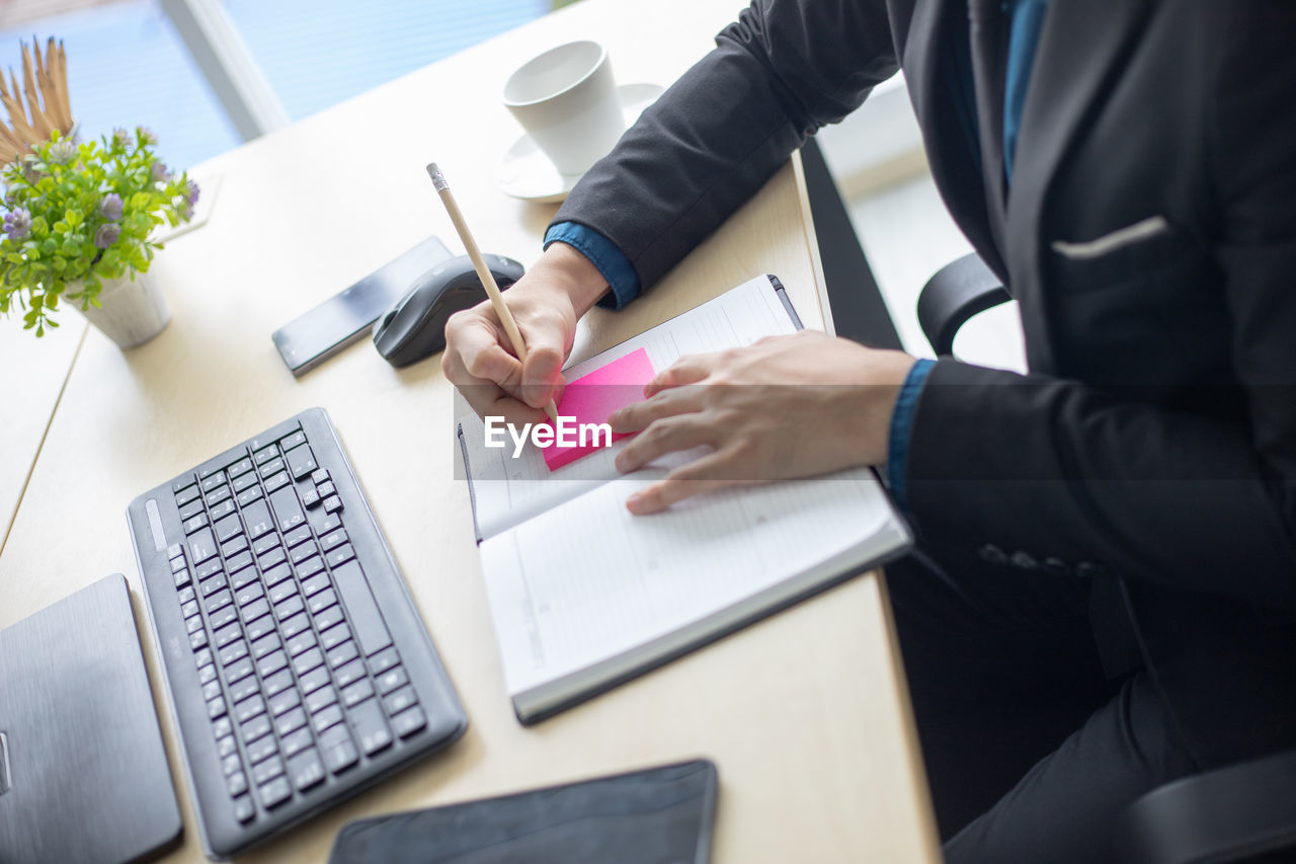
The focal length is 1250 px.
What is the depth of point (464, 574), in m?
0.653
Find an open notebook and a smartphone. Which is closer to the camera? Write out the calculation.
Open notebook: pixel (653, 564), depth ≈ 59.5 cm
Smartphone: pixel (352, 309), depth ≈ 86.2 cm
Compare the depths: 59.5 < 86.2
Answer: open notebook
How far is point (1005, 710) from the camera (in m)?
0.727
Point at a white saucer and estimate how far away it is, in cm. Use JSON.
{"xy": [542, 171], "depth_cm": 90.1}
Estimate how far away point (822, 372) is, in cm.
62.8
